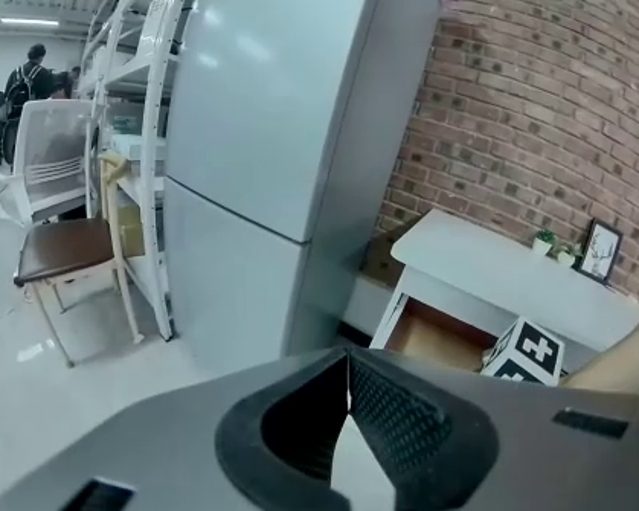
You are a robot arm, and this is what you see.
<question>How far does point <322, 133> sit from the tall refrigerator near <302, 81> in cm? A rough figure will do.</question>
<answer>9 cm.</answer>
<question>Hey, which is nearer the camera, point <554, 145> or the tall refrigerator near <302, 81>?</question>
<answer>The tall refrigerator near <302, 81>.</answer>
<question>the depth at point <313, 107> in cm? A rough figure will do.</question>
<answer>31 cm.</answer>
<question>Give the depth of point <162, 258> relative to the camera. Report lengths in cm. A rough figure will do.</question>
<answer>74 cm.</answer>
